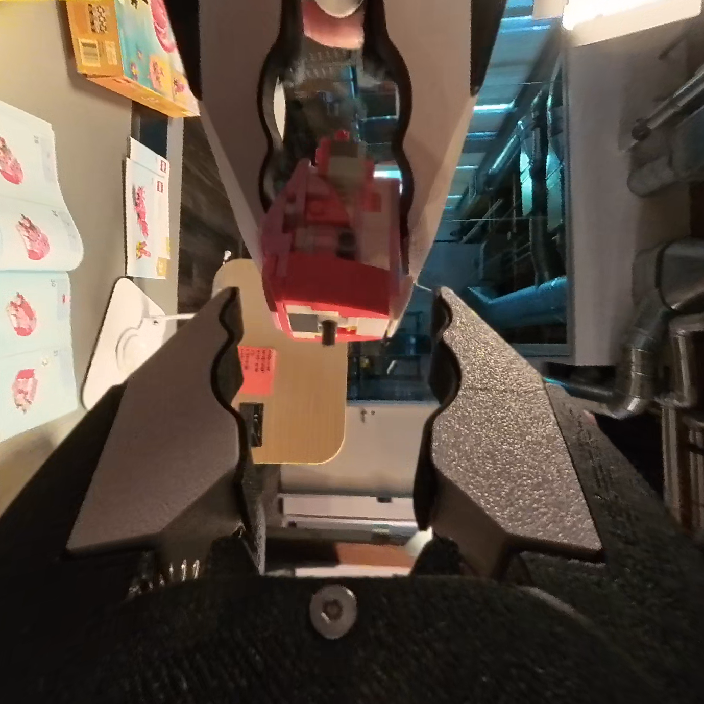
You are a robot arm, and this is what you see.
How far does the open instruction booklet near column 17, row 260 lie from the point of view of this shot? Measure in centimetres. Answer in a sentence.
That's 44.7 centimetres.
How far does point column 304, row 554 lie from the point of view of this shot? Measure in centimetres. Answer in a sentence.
That's 301.7 centimetres.
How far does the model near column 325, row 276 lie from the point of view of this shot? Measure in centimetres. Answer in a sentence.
That's 12.4 centimetres.
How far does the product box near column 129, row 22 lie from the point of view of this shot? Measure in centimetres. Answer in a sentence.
That's 55.3 centimetres.
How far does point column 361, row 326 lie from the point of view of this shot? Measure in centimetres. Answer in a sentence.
That's 13.6 centimetres.
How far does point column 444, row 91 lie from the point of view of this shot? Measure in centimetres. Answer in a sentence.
That's 12.2 centimetres.
